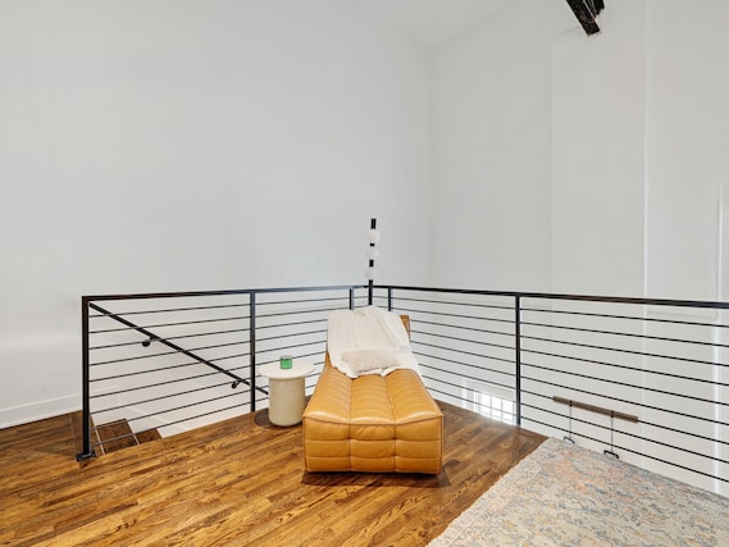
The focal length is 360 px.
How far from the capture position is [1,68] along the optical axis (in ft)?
7.84

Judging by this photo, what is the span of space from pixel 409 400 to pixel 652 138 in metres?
3.32

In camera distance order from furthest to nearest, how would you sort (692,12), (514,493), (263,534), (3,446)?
1. (692,12)
2. (3,446)
3. (514,493)
4. (263,534)

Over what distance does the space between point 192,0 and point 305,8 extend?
122 cm

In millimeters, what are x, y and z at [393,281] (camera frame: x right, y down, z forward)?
(379, 101, 4845)

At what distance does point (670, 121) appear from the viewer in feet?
10.9

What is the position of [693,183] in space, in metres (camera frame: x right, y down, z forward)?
(2.81, -0.77, 3.23)

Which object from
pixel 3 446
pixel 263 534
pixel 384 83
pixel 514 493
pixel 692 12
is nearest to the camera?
pixel 263 534

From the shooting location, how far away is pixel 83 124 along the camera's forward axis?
8.80 ft

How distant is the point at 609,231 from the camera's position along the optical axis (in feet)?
11.7

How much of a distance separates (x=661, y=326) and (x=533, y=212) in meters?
1.63

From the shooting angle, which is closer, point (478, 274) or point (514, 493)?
point (514, 493)

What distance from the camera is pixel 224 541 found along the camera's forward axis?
4.93 ft

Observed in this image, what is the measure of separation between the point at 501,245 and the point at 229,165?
3235 mm

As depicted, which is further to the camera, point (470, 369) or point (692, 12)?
point (470, 369)

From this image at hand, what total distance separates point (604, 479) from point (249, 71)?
4187 millimetres

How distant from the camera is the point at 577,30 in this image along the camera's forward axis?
3.78m

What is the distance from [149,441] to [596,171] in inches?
179

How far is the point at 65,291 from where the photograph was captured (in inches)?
105

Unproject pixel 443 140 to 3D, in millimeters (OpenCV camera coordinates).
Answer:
(1097, -1863, 5129)

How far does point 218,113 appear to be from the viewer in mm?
3333

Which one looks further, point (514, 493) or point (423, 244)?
point (423, 244)

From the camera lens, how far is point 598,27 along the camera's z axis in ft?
11.8
